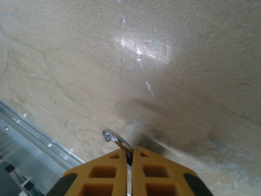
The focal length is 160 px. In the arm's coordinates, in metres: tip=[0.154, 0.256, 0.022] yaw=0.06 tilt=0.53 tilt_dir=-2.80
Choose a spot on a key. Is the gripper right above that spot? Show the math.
Key: at (113, 137)
Spot straight below the gripper: (142, 136)
Error right in the image ≈ -0.009 m
Error up in the image ≈ 0.013 m
Image right, in the arm's axes = (cos(yaw), sin(yaw)) = (cos(0.06), sin(0.06)) = (0.998, 0.060)
Image up, in the arm's axes = (-sin(yaw), cos(yaw)) = (-0.060, 0.998)
Move = error right × image right + error up × image up = -0.009 × (0.998, 0.060) + 0.013 × (-0.060, 0.998) = (-0.010, 0.012) m
Goal = tip + move = (0.154, 0.256) + (-0.010, 0.012) = (0.144, 0.268) m
Length of the move = √((-0.010)² + 0.012²) = 0.016 m
Lined up (within 0.02 m)? 0.016 < 0.02, so yes
